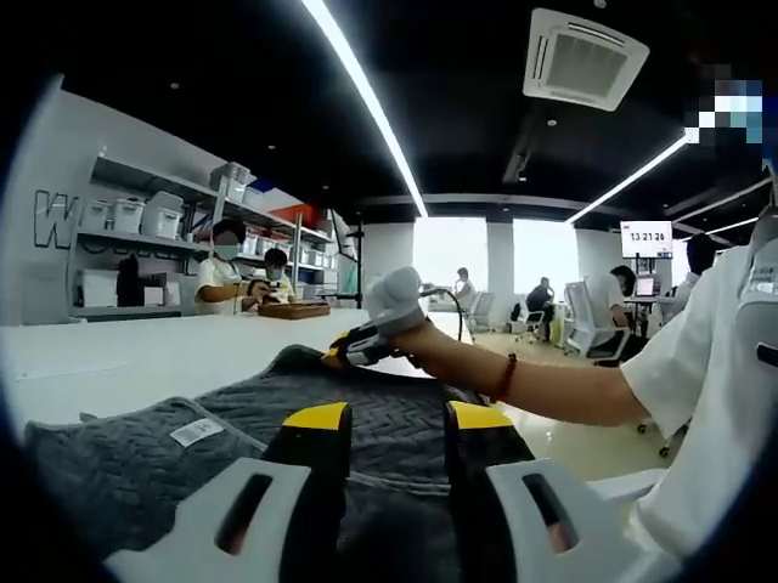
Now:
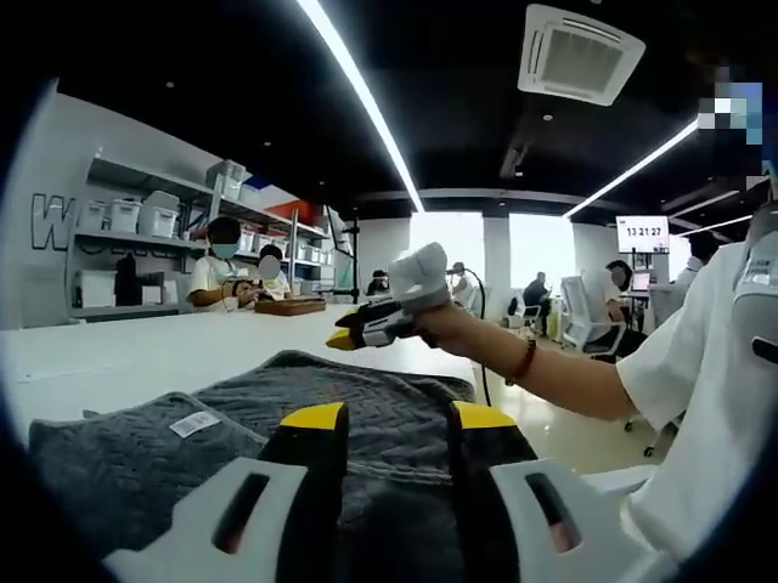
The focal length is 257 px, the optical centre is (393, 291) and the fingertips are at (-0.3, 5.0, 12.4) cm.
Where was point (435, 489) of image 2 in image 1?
[446, 500]
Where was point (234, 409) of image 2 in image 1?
[237, 417]
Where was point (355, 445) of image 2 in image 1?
[367, 455]
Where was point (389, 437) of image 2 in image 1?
[403, 447]
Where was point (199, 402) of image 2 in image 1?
[202, 408]
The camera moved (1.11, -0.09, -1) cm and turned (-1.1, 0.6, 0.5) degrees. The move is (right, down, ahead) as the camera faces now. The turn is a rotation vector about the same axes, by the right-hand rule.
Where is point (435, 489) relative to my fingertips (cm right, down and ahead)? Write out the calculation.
Same point in image 1: (446, 500)
Lens distortion: too large to triangulate
Estimated depth ≈ 13.0 cm
Right of the camera ≈ 2.8 cm
Down from the camera ≈ 13.1 cm
From the fingertips = (right, down, depth) - fingertips = (2.8, 13.1, 13.0) - (-0.3, 5.0, 12.4) = (3.1, 8.1, 0.6) cm
Between the fingers? no
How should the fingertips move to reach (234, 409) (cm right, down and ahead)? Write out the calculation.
Same point in image 1: (237, 417)
Lens distortion: too large to triangulate
Estimated depth ≈ 22.3 cm
Right of the camera ≈ -17.7 cm
Down from the camera ≈ 13.2 cm
From the fingertips = (right, down, depth) - fingertips = (-17.7, 13.2, 22.3) - (-0.3, 5.0, 12.4) = (-17.4, 8.2, 9.9) cm
Between the fingers? no
